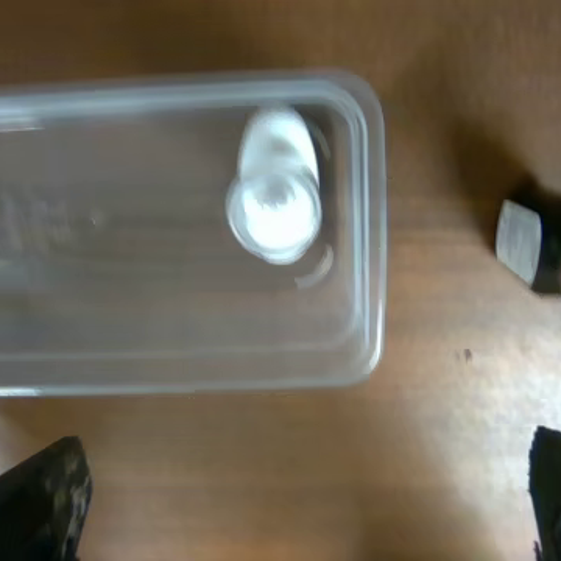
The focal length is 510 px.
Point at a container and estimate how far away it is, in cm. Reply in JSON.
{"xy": [25, 265], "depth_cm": 32.6}
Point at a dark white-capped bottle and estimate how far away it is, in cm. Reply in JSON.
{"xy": [560, 248], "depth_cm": 22.7}
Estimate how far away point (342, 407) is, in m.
0.350
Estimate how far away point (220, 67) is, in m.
0.283
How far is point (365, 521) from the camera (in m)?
0.381
